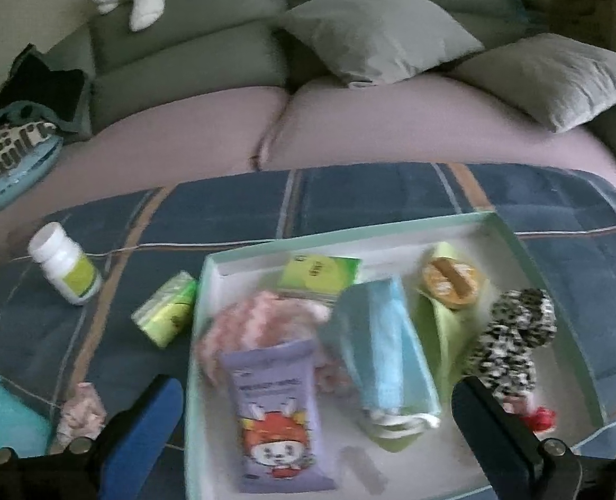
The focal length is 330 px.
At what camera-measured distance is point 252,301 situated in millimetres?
250

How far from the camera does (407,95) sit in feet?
1.957

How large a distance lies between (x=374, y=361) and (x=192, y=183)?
402 millimetres

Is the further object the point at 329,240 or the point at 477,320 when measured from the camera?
the point at 329,240

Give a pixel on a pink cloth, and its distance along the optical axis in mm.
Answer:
[255, 326], 229 mm

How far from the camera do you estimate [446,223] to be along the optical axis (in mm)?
292

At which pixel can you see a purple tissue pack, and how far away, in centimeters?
(274, 416), 18.1 centimeters

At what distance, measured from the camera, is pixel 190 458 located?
170mm

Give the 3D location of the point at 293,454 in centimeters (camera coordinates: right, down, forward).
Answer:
(-0.9, 12.4, 17.0)

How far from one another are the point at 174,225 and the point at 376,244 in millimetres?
250

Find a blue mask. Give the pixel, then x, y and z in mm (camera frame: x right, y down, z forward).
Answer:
(382, 358), at (42, 61, 172)

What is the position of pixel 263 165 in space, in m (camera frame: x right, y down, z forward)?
(-0.073, -0.142, 0.529)

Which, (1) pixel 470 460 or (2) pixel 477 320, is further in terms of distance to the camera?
(2) pixel 477 320

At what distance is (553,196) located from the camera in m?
0.329

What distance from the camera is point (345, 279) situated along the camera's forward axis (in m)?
0.254

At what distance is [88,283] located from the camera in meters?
0.326

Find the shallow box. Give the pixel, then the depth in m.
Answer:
[568,332], 0.188 m

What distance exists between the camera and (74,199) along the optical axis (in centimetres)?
56.5

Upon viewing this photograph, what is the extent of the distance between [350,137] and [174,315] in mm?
388

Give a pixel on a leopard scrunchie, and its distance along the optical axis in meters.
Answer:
[514,332], 0.192 meters

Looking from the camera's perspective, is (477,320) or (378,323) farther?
(477,320)

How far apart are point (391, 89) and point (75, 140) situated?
1.105 m

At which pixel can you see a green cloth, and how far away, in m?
(449, 337), 0.210 m
